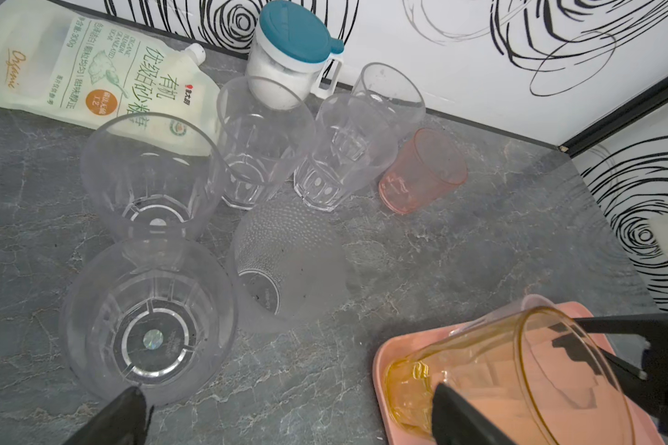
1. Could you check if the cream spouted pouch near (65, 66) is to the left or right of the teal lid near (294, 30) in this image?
left
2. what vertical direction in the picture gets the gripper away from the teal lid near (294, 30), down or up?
down
